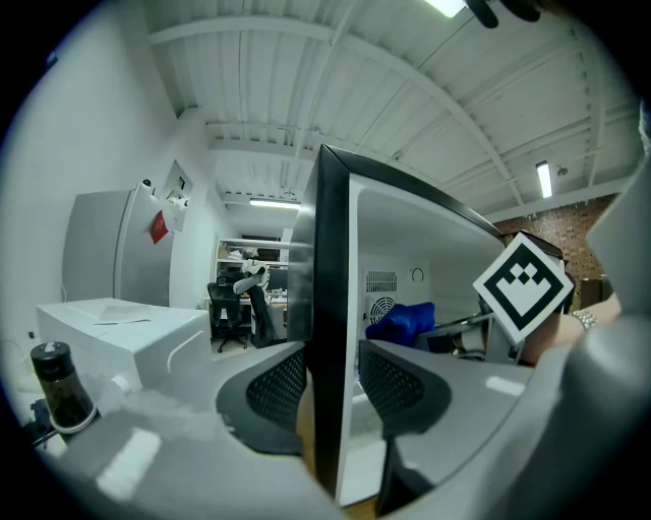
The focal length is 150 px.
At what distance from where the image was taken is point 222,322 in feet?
6.681

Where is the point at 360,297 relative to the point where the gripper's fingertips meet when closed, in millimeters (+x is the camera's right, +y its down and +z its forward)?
(56, 20, 220)

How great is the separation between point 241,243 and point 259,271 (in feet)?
6.795

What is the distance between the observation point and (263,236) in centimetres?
391.4

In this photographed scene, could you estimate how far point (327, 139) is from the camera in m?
1.743

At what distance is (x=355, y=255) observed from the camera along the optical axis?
97 mm

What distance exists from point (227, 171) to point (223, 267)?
192.5 cm

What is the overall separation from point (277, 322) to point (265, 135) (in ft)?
7.824

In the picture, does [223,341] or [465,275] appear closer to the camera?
[465,275]

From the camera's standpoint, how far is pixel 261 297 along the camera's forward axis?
147.7cm

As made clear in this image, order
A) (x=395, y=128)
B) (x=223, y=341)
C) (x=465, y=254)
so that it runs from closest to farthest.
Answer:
(x=465, y=254) < (x=395, y=128) < (x=223, y=341)

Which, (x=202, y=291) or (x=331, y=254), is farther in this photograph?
(x=202, y=291)

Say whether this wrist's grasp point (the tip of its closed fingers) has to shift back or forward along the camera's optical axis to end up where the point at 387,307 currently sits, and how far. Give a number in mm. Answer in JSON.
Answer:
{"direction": "forward", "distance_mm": 224}

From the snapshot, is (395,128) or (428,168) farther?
(428,168)

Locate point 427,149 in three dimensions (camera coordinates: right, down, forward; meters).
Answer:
(1.366, -1.628, 1.668)

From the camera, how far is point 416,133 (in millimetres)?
1445

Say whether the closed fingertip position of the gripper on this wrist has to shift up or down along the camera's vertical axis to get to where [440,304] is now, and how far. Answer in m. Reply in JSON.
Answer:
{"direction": "down", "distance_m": 0.057}

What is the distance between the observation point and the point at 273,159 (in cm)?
205.7

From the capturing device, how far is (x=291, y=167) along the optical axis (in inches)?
88.14

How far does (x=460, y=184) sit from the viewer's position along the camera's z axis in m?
2.227

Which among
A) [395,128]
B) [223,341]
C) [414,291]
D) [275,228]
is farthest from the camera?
[275,228]

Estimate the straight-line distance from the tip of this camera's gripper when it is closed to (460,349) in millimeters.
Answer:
132

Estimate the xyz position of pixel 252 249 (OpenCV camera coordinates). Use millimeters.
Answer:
(-1799, -335, 3277)

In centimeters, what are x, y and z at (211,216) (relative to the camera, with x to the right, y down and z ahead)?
(-221.0, -86.8, 233.3)

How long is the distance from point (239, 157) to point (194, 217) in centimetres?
114.6

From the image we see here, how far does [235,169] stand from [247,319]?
270.9 cm

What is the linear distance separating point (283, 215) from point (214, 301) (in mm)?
2467
